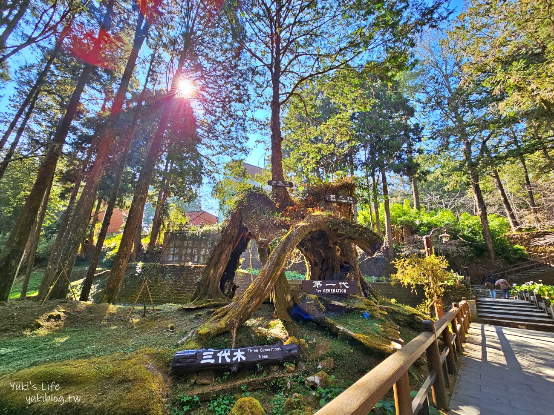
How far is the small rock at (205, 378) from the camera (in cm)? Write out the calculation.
Opposite edges: (196, 377), (214, 377)
Actual size ≈ 22.5 cm
Size in pixels = 214 - 196 = 18 px
Focal length ≈ 220 px
Distance = focal length × actual size / size in pixels = 220 × 22.5 / 18 = 275.0 cm
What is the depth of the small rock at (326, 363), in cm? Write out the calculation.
Opposite edges: (317, 363), (334, 363)
Actual size ≈ 24.5 cm
Size in pixels = 334 - 317 = 17 px
Distance = focal length × actual size / size in pixels = 220 × 24.5 / 17 = 317.1 cm
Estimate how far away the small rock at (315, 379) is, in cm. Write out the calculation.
Opposite edges: (305, 380), (329, 380)
Actual size ≈ 31.7 cm
Size in pixels = 329 - 305 = 24 px
Distance = focal length × actual size / size in pixels = 220 × 31.7 / 24 = 290.6 cm
